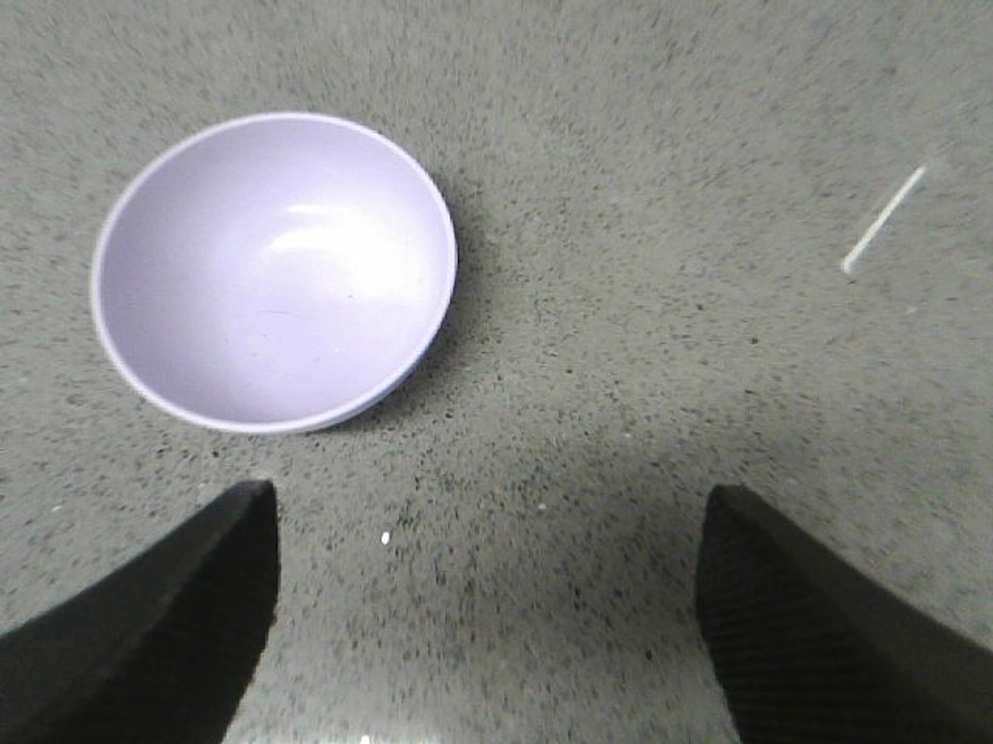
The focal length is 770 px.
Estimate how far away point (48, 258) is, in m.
0.35
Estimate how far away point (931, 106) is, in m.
0.39
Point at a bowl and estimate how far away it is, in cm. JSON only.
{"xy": [273, 262], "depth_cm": 33.9}
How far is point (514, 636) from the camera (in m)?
0.29
